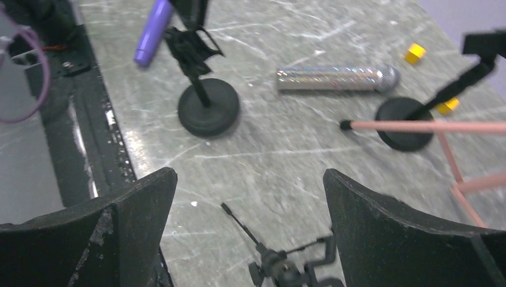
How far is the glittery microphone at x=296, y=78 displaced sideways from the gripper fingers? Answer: right 3.0 in
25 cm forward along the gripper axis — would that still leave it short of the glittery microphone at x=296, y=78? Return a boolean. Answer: true
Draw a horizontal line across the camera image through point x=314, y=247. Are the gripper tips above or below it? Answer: above
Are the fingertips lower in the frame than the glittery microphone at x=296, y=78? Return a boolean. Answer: true
